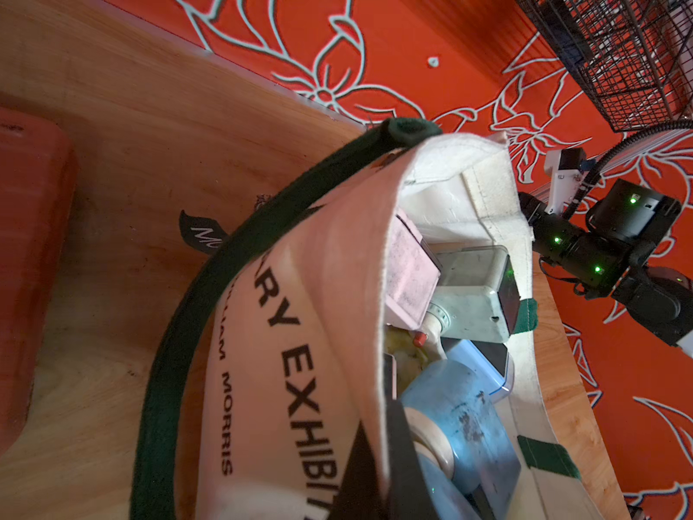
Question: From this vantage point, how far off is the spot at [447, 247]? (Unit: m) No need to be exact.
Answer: The distance from the camera to the spot at [447, 247] is 0.25 meters.

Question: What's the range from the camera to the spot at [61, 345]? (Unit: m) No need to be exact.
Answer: In camera coordinates, the spot at [61, 345] has a depth of 0.22 meters.

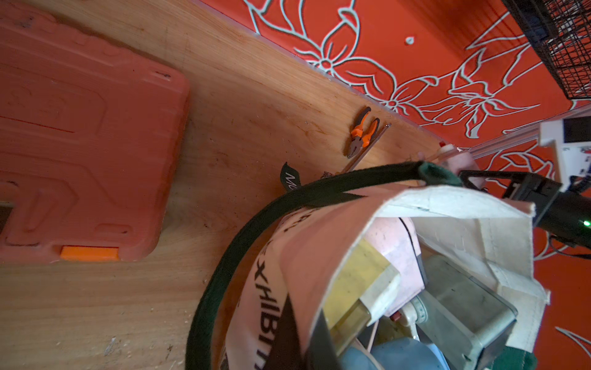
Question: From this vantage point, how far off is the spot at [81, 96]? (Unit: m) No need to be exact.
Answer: The distance from the camera to the spot at [81, 96] is 0.18 meters.

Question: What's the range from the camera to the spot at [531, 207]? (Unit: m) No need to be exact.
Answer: In camera coordinates, the spot at [531, 207] has a depth of 0.14 meters.

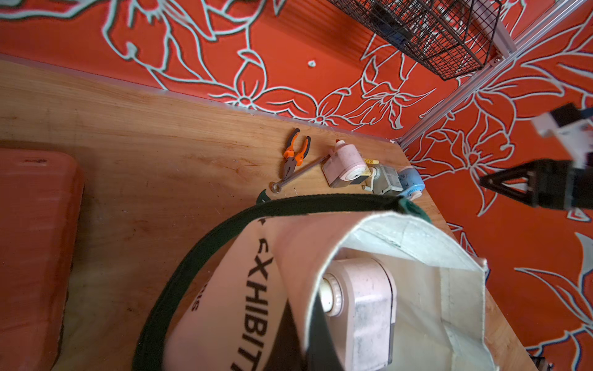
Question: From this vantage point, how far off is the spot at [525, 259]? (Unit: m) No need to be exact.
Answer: The distance from the camera to the spot at [525, 259] is 0.59 meters.

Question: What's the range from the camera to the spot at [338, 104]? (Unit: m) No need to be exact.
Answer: In camera coordinates, the spot at [338, 104] has a depth of 0.59 meters.

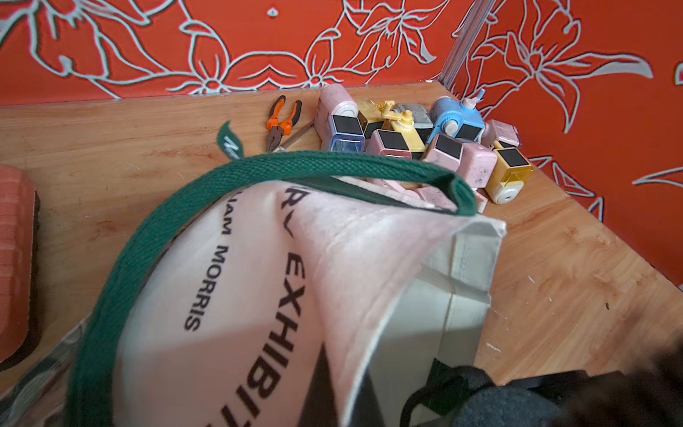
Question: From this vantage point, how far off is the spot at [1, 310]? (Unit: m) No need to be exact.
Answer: The distance from the camera to the spot at [1, 310] is 0.22 meters.

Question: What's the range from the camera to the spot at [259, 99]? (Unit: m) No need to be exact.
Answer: In camera coordinates, the spot at [259, 99] has a depth of 0.55 meters.

